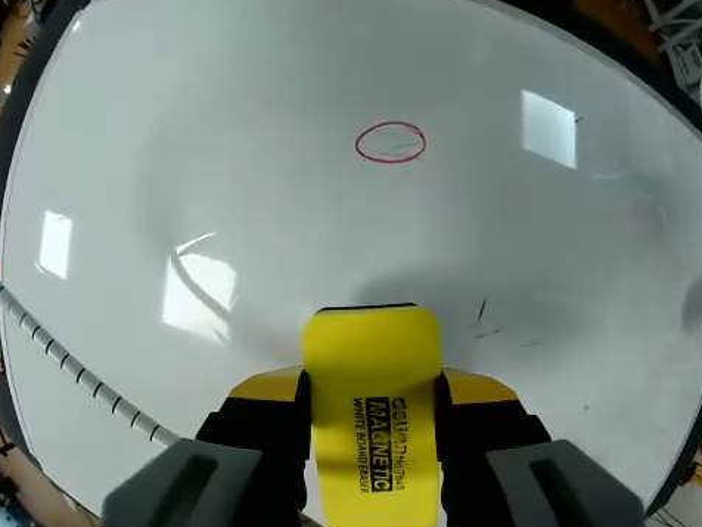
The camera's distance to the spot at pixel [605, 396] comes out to 17.3 centimetres.
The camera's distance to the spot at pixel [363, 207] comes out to 16.7 centimetres.
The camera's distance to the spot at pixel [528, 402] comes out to 17.2 centimetres.
